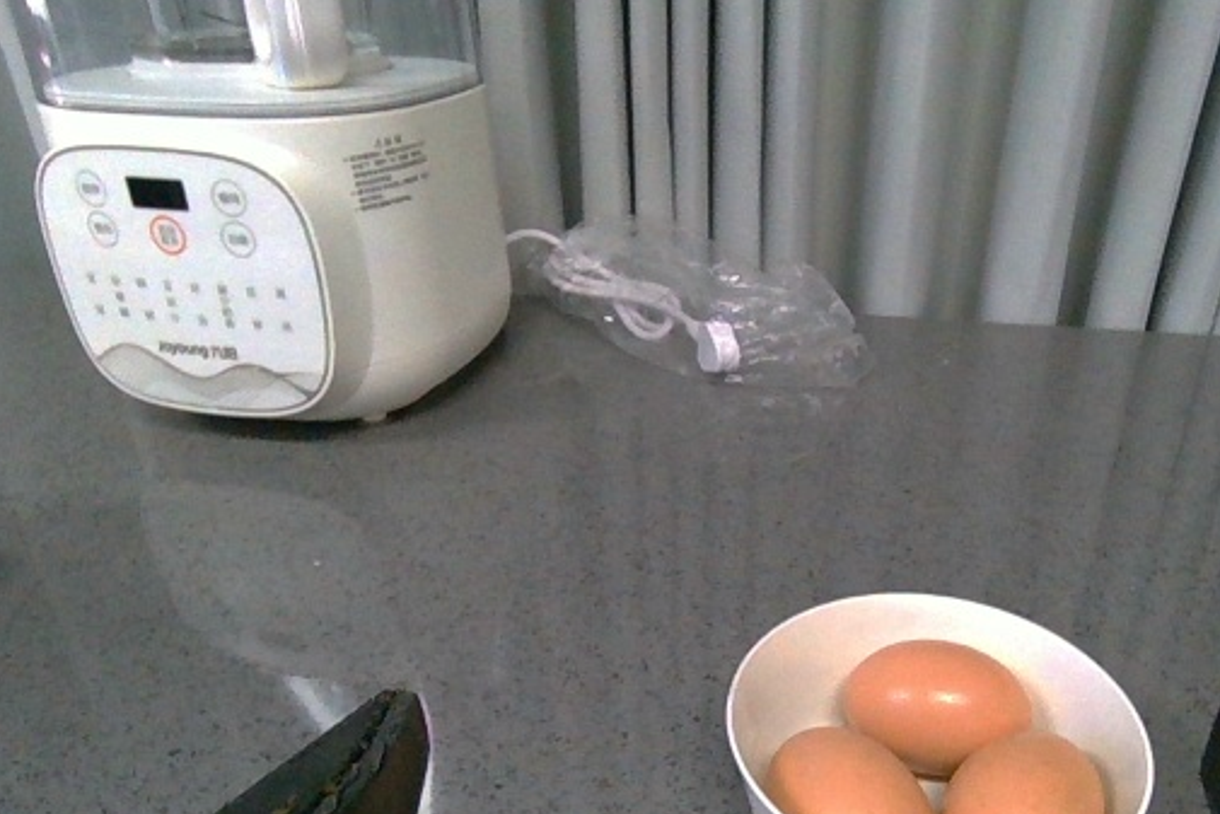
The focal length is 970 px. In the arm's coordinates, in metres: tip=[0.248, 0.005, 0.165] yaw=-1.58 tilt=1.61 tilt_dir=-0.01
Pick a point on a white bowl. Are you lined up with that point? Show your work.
White bowl: pixel (786, 682)
Spot straight below the gripper: below the image
Offset right in the image ≈ 0.008 m
Offset up in the image ≈ 0.166 m
Image right, in the arm's axes = (cos(yaw), sin(yaw)) = (cos(-1.58), sin(-1.58)) = (-0.009, -1.000)
Image up, in the arm's axes = (-sin(yaw), cos(yaw)) = (1.000, -0.009)
Move = offset right * image right + offset up * image up = 0.008 * (-0.009, -1.000) + 0.166 * (1.000, -0.009) = (0.166, -0.009) m
Target = tip + move = (0.248, 0.005) + (0.166, -0.009) = (0.414, -0.004) m
Length of the move = sqrt(0.166^2 + (-0.009)^2) = 0.166 m
Lined up (within 0.02 m)? 0.166 >= 0.02, so no
